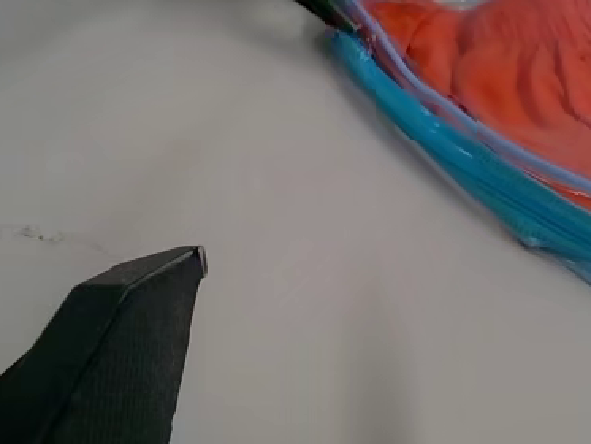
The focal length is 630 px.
Give the depth of the pouch near (x=504, y=194) relative to the camera.
Options: 0.126 metres | 0.236 metres | 0.067 metres
0.236 metres
Check which of point (x=289, y=68) and point (x=30, y=224) is farther from the camera.
Options: point (x=289, y=68) | point (x=30, y=224)
point (x=289, y=68)
How far is point (x=404, y=398) away from point (x=571, y=294)?
Options: 0.059 metres | 0.132 metres | 0.089 metres
0.089 metres
How far away from the viewer does point (x=381, y=375) sit?
Options: 0.117 metres | 0.197 metres | 0.331 metres | 0.558 metres
0.197 metres
Roughly how far is the pouch near (x=504, y=194) from point (x=295, y=419) in the actual scene?
Options: 0.118 metres | 0.060 metres
0.118 metres
